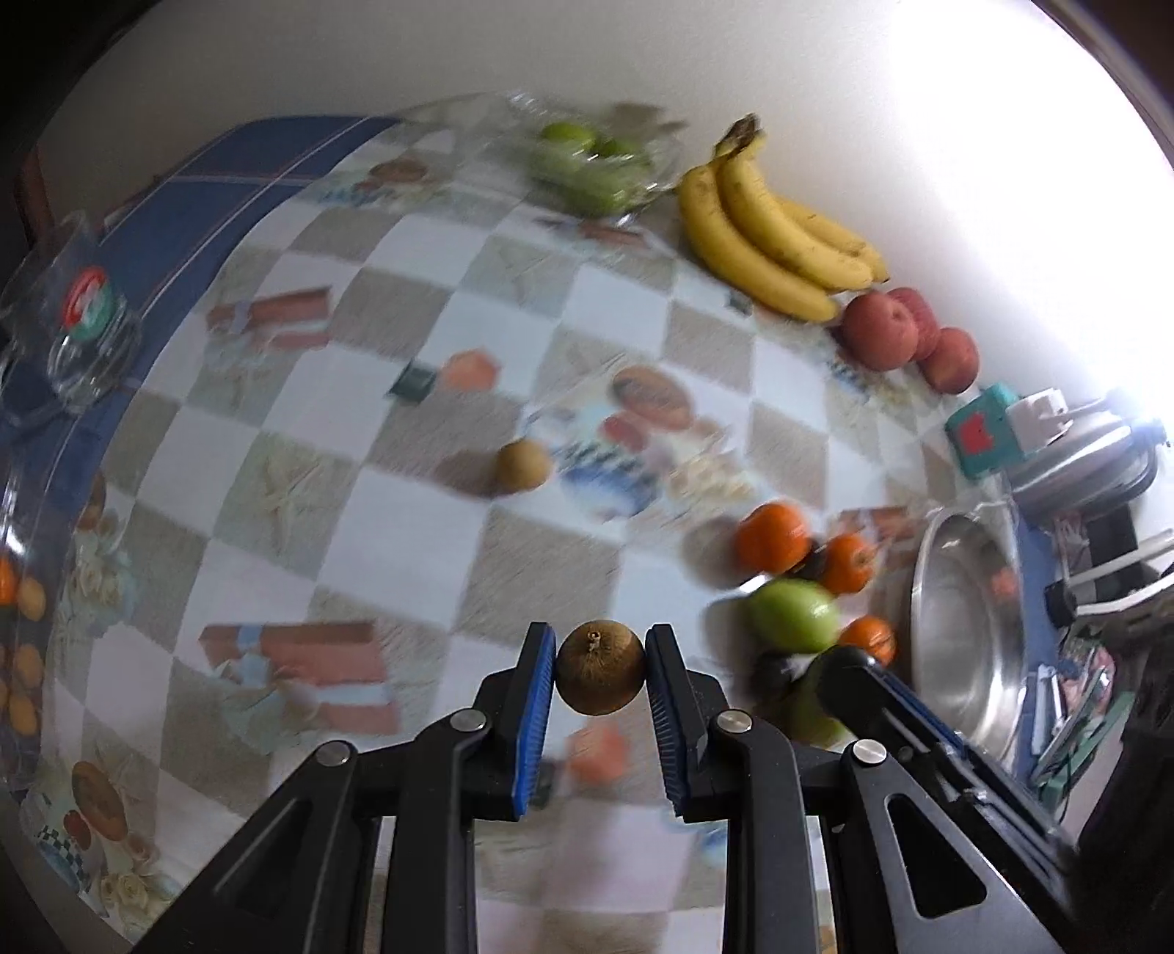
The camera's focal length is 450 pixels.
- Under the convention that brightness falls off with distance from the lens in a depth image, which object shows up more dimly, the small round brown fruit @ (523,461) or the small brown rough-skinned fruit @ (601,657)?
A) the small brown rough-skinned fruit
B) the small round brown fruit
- B) the small round brown fruit
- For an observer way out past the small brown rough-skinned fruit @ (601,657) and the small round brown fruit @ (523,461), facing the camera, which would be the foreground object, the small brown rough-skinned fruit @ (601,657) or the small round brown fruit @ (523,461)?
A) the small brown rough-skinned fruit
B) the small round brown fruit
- B) the small round brown fruit
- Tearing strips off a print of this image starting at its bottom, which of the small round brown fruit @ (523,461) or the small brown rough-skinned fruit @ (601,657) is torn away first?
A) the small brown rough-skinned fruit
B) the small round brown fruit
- A) the small brown rough-skinned fruit
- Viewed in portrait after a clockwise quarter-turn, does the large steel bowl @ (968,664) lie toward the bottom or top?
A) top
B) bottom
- B) bottom
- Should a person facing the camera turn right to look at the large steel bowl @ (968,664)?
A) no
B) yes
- A) no
